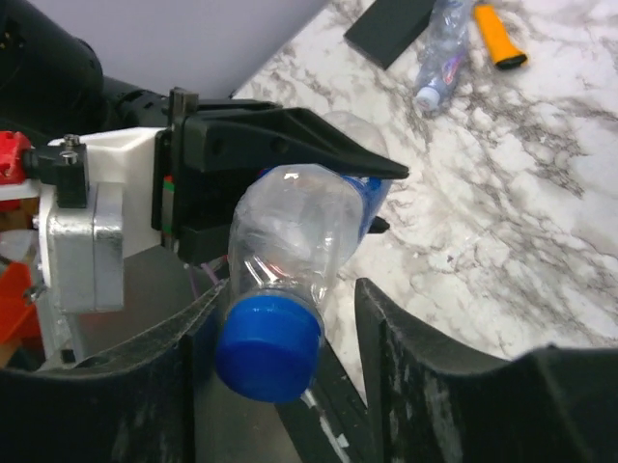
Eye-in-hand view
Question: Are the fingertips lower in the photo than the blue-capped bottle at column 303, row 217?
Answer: Yes.

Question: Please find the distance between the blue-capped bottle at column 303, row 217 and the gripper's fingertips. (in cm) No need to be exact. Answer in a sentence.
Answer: Measured from the fingertips, the blue-capped bottle at column 303, row 217 is 3 cm away.

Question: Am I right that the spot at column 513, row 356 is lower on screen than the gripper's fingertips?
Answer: Yes.

